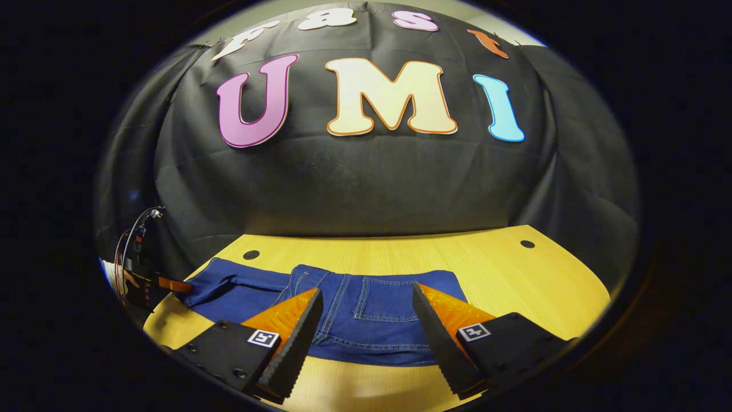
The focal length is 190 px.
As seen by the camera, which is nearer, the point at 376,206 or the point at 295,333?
the point at 295,333

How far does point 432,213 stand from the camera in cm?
54.0

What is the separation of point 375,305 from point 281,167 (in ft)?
1.517

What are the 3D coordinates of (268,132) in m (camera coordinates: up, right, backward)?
(0.245, -0.273, -0.411)

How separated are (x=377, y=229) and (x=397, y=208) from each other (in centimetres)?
10.2

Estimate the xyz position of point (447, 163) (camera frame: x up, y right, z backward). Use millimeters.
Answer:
(154, 232, -476)

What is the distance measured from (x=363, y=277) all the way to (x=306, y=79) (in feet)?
2.000

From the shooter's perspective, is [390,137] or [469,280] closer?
[469,280]

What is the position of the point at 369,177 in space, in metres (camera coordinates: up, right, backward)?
(0.102, 0.007, -0.495)

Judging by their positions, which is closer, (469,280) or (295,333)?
(295,333)

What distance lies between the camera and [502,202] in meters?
0.521

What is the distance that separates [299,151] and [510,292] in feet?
2.162

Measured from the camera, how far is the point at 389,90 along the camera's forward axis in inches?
15.98

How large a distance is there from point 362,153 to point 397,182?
0.134m

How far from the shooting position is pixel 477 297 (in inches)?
11.25

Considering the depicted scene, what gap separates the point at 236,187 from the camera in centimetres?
50.4

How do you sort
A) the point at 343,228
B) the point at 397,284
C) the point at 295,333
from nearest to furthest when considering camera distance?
the point at 295,333 → the point at 397,284 → the point at 343,228

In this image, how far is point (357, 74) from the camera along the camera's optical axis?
384 mm

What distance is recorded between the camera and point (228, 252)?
49.6 centimetres

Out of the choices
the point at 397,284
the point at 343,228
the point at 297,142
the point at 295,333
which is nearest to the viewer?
the point at 295,333

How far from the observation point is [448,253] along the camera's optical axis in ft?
1.534

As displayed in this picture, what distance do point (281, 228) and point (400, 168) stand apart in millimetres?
447

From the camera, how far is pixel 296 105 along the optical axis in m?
0.401
